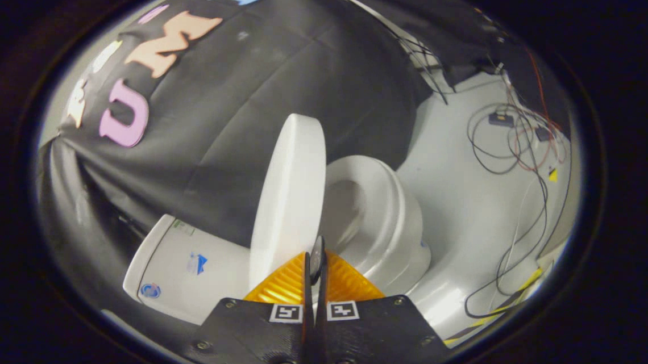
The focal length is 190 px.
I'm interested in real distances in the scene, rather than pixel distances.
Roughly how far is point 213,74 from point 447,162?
35.96 inches

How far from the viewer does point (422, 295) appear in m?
0.366

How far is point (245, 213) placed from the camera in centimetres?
70.6

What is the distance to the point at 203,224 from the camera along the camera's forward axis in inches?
26.81

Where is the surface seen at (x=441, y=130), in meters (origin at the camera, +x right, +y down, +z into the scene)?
(0.543, -0.271, 0.702)

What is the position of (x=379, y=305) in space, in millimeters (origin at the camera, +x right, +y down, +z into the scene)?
(27, 65, 65)

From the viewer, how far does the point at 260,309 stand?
0.061 metres

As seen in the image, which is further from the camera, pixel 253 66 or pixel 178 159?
pixel 178 159

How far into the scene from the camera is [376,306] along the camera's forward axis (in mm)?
64

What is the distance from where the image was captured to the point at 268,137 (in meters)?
0.590

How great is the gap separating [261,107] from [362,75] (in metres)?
0.393

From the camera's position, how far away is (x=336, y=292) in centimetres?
8.5

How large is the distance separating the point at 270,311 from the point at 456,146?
80.2 centimetres

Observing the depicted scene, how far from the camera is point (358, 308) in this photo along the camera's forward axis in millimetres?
64

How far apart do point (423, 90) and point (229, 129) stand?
99.6cm

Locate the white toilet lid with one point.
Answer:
(289, 199)

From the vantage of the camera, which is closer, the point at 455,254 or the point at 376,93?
the point at 455,254

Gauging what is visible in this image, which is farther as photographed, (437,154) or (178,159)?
(437,154)
